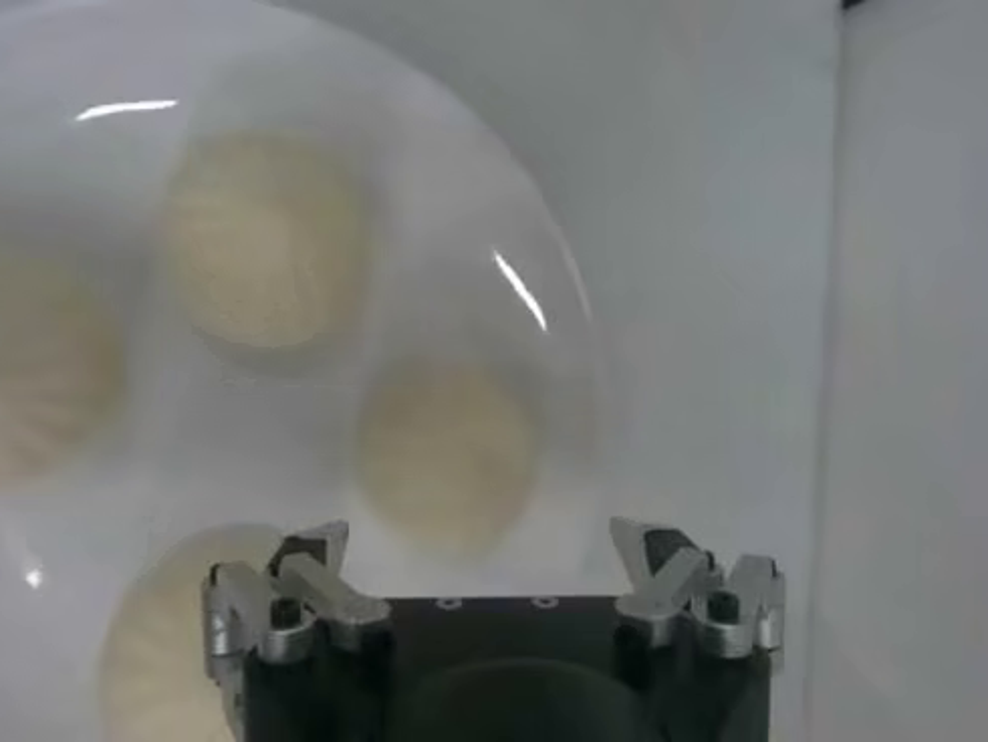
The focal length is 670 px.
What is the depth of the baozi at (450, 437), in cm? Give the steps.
Real size ≈ 8.7 cm
Opposite edges: (429, 552), (464, 361)
Size in the image = √((464 − 429)² + (552 − 361)²) = 194 px
Distance = focal length × real size / size in the image = 670 × 8.7 / 194 = 30.0 cm
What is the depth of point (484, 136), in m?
0.285
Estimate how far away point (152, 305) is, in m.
0.250
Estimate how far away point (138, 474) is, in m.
0.250
